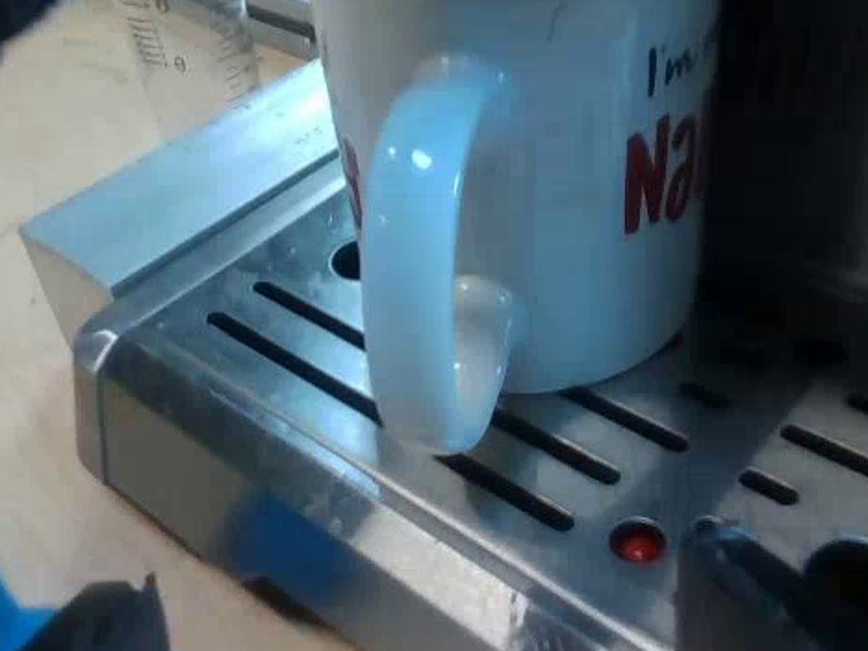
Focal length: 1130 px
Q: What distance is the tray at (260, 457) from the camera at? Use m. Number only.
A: 0.253
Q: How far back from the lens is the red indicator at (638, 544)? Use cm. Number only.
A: 21.9
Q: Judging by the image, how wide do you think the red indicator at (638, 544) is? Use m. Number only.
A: 0.011
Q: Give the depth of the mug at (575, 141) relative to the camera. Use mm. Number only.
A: 210
